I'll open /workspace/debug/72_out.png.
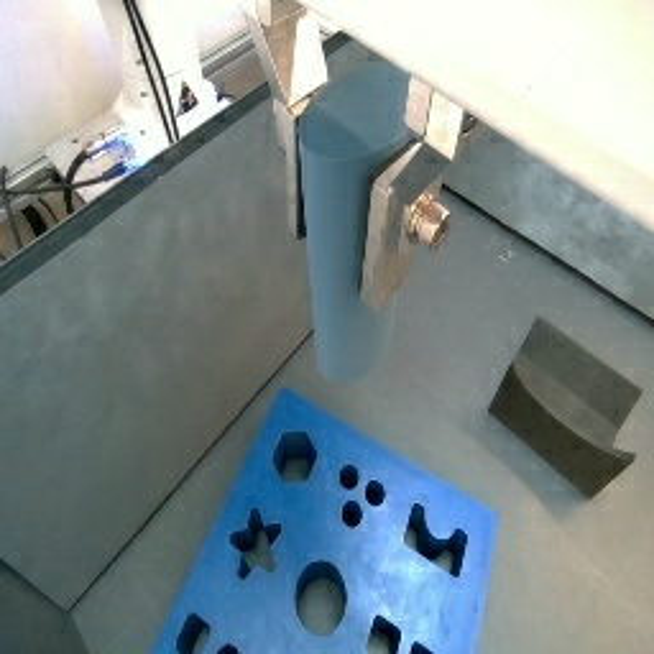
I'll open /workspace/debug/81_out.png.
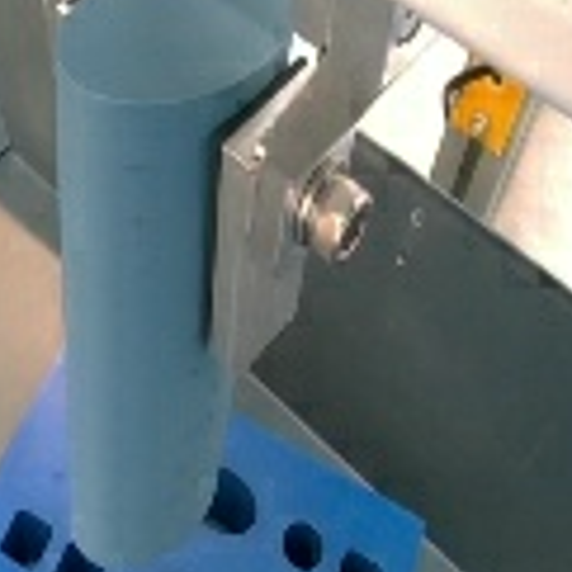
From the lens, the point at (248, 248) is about 4.6 inches away.
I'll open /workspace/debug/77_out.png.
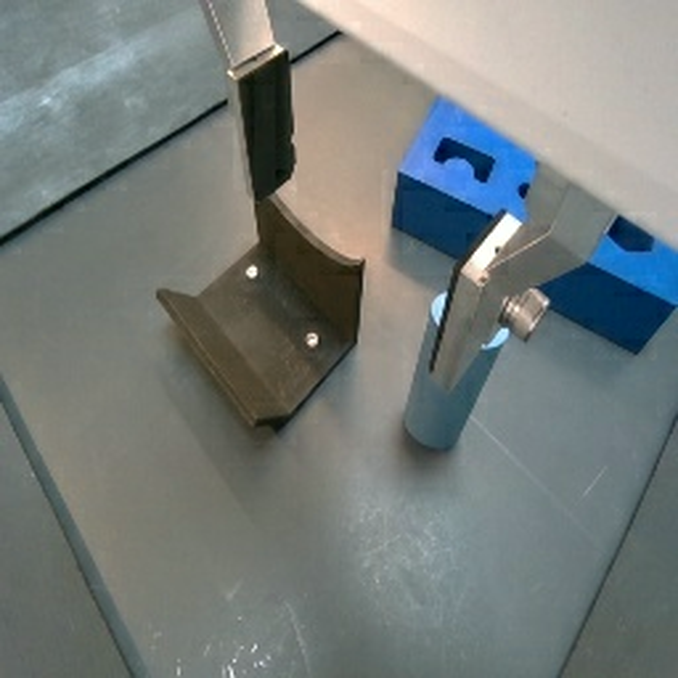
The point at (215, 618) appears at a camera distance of 9.9 inches.
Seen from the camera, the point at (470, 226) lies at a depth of 14.0 inches.
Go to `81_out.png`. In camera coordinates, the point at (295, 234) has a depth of 4.6 inches.
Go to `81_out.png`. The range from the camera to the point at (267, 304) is 5.0 inches.
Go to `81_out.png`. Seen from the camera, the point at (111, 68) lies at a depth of 4.4 inches.
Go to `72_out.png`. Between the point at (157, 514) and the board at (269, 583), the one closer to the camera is the board at (269, 583).
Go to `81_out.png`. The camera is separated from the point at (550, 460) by 16.7 inches.
